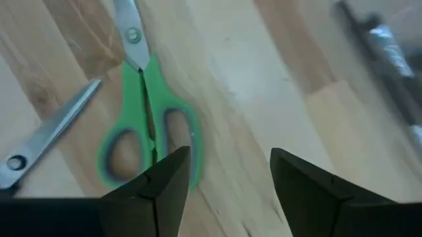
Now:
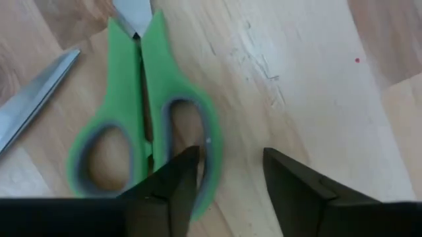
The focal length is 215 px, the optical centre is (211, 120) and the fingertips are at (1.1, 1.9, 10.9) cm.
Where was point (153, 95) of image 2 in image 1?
[153, 107]
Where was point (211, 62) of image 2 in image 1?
[190, 85]
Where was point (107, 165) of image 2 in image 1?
[125, 158]
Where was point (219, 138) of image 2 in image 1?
[199, 134]
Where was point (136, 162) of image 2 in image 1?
[145, 155]
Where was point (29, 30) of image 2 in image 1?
[66, 69]
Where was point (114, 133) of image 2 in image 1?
[128, 135]
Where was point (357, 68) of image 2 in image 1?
[285, 85]
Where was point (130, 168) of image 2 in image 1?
[141, 158]
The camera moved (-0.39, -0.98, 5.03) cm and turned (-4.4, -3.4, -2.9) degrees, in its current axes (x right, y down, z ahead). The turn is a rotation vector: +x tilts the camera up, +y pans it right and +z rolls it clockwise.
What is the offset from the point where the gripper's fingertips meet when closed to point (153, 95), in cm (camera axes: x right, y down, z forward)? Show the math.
In image 1: (153, 107)
Lens distortion: small
Corrected for the turn = (153, 107) rotated by (4.4, 3.4, 2.9) degrees = (167, 88)
Disparity in x = 167 - 153 = 14 px
Pixels from centre = 167 - 211 = -44 px
Depth = (focal length * move right - pixels from centre * move ahead) / disparity = (215 * (-0.39) - (-44) * 5.03) / 14 = (-83.85 - (-221.32)) / 14 = 137.47 / 14 = 9.8 cm
Right of the camera = (x - centre x) * depth / focal length = (153 - 211) * 9.8 / 215 = -2.6 cm
Down from the camera = (y - centre y) * depth / focal length = (95 - 120) * 9.8 / 215 = -1.1 cm
Offset = (right, down, depth) - fingertips = (-2.6, -1.1, 9.8) - (1.1, 1.9, 10.9) = (-3.7, -3.0, -1.1) cm
Between the fingers? no
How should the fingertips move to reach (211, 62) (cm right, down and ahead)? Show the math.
In image 1: (190, 85)
Lens distortion: small
Corrected for the turn = (190, 85) rotated by (4.4, 3.4, 2.9) degrees = (205, 67)
Disparity in x = 205 - 211 = -6 px, too small to triangulate
Depth by eye ≈ 10.1 cm
Right of the camera = (x - centre x) * depth / focal length = (211 - 211) * 10.1 / 215 = 0.0 cm
Down from the camera = (y - centre y) * depth / focal length = (62 - 120) * 10.1 / 215 = -2.7 cm
Offset = (right, down, depth) - fingertips = (0.0, -2.7, 10.1) - (1.1, 1.9, 10.9) = (-1.1, -4.6, -0.8) cm
Between the fingers? no
